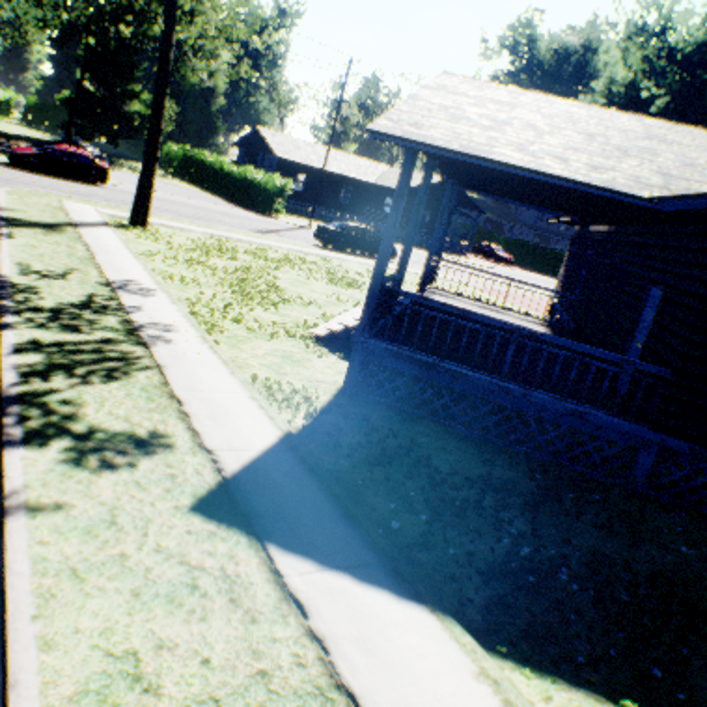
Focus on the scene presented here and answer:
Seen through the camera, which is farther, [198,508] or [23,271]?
[23,271]

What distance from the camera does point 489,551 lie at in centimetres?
700

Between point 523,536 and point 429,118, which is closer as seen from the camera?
point 523,536

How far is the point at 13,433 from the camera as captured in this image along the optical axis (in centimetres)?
647

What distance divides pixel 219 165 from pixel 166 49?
3271 cm

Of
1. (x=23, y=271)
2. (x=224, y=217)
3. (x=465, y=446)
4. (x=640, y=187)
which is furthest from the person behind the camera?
(x=224, y=217)

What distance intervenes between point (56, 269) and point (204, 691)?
37.5 feet

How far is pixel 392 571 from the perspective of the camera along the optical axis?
5.97m

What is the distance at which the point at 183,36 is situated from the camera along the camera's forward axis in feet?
248

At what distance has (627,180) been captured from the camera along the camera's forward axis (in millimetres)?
8920

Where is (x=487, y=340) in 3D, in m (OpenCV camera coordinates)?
(3.10, -0.34, 13.74)

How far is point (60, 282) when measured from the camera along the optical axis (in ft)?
40.4

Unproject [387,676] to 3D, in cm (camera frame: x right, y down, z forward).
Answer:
(26, 241, 472)

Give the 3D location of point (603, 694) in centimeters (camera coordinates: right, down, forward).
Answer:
(211, 286, 530)

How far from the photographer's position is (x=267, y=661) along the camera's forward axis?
4536mm

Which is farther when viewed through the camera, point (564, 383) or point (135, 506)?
point (564, 383)

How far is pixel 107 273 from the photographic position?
46.3ft

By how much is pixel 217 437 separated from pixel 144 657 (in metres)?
3.53

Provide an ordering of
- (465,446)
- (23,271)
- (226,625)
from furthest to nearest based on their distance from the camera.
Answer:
(23,271) → (465,446) → (226,625)

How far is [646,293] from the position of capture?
39.6 ft

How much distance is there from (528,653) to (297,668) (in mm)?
2229

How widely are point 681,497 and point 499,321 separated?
4.19 meters

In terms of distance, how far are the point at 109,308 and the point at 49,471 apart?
6093 mm
